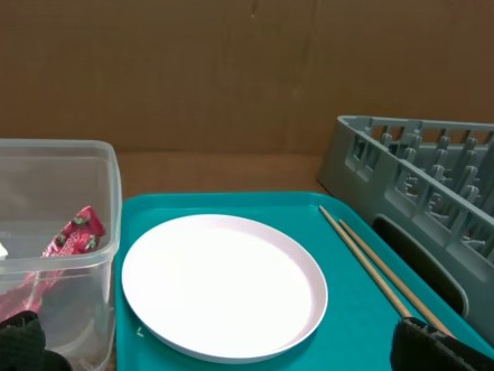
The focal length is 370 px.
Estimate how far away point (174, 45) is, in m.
0.536
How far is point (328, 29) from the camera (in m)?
0.575
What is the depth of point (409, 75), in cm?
65.1
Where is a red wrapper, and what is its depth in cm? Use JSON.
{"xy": [75, 241], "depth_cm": 29.1}
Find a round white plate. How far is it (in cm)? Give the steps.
Location: (224, 280)
Endpoints: (123, 288), (326, 288)
Apparent span = 326 - 123 = 203 px
Real span ≈ 17.9 cm
Depth = focal length * real span / apparent span = 370 * 17.9 / 203 = 32.6 cm
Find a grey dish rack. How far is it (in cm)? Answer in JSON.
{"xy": [431, 186], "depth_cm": 38.1}
